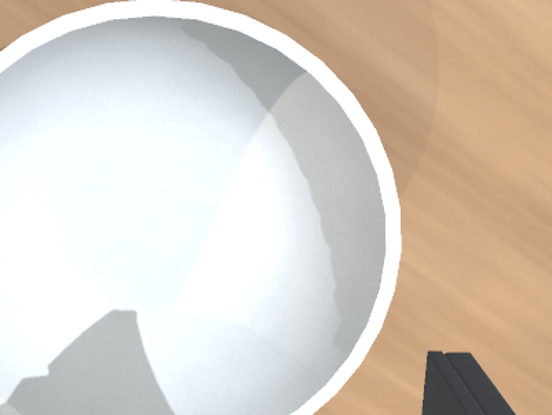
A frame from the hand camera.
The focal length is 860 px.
Looking at this photo, would you say the bowl at (156, 233) is nearer to the camera than the spot at (106, 33)? Answer yes or no. Answer: No.
Looking at this photo, what's the depth of the spot at (431, 68)? A rough figure will do. Answer: The photo places the spot at (431, 68) at a depth of 0.19 m.
distance the spot at (476, 332) and the bowl at (156, 233)
A rough figure will do. Answer: Measured in 3D, the distance from the spot at (476, 332) to the bowl at (156, 233) is 0.08 m.
Guess how far the spot at (285, 248) is from the lens. A rough figure will do. Answer: In this image, the depth of the spot at (285, 248) is roughly 0.19 m.
Of the two, the spot at (10, 113) and the spot at (476, 332), which one is farther back? Answer: Of the spot at (10, 113) and the spot at (476, 332), the one with the larger depth is the spot at (476, 332).
How much distance separates the camera from the spot at (457, 266)? A rough figure will do. Answer: The estimated depth of the spot at (457, 266) from the camera is 0.21 m.
